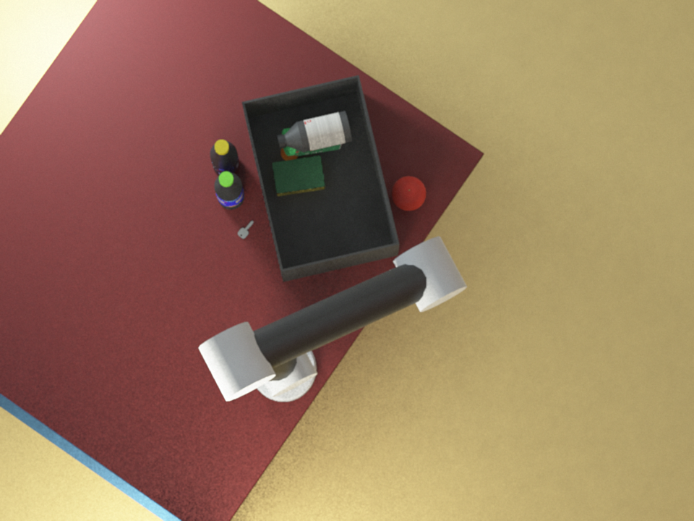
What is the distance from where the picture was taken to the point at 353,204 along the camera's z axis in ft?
18.744

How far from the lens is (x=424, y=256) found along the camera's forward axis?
526.3 centimetres

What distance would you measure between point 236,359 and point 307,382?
61.2cm

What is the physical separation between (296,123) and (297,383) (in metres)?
0.570

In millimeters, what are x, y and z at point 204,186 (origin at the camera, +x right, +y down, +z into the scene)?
(-315, -164, 5722)

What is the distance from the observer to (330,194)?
571.6 cm

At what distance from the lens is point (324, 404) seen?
6269 mm

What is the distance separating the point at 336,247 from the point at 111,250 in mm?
497

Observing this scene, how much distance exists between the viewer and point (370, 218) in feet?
18.730

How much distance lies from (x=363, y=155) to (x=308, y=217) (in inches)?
7.29

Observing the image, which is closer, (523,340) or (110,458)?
(110,458)

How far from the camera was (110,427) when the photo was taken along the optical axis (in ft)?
18.530

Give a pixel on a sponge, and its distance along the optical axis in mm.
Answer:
[298,176], 5682 mm

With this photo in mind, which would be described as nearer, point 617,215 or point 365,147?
point 365,147

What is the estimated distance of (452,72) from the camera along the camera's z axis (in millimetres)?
6383

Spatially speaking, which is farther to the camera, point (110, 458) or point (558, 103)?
point (558, 103)

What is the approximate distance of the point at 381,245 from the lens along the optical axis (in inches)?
224.43

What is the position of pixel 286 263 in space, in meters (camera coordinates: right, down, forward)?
(-0.133, 0.006, 5.695)
